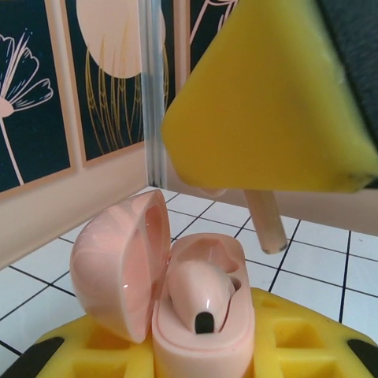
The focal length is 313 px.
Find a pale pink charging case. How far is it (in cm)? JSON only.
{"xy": [204, 346], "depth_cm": 5.5}
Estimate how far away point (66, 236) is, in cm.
59.5
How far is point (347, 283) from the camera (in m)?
0.480
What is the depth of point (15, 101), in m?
0.505
